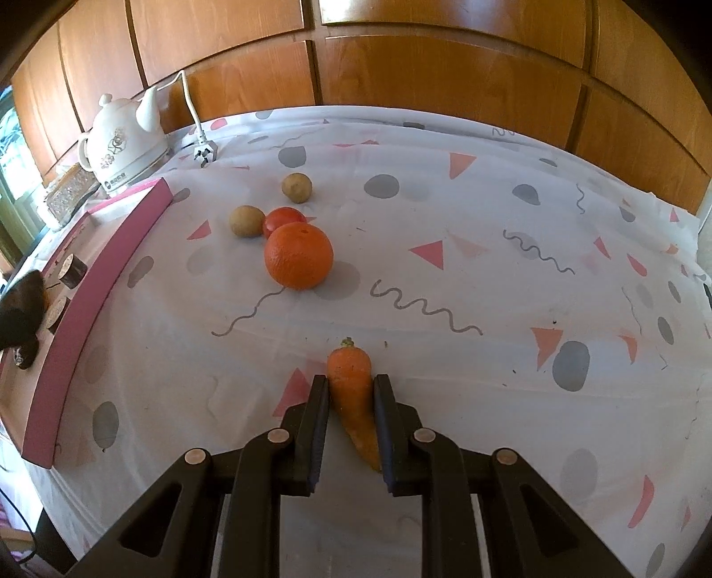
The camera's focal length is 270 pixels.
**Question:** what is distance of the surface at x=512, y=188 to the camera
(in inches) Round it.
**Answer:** 8 inches

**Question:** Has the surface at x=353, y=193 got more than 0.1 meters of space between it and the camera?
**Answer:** yes

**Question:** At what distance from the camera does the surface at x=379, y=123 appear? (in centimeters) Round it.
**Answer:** 31 centimeters

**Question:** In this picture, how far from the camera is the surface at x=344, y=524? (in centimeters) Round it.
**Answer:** 9 centimeters

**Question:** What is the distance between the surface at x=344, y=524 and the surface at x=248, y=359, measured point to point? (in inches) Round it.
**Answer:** 4 inches

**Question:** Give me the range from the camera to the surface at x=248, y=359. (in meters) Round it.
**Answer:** 0.13 meters

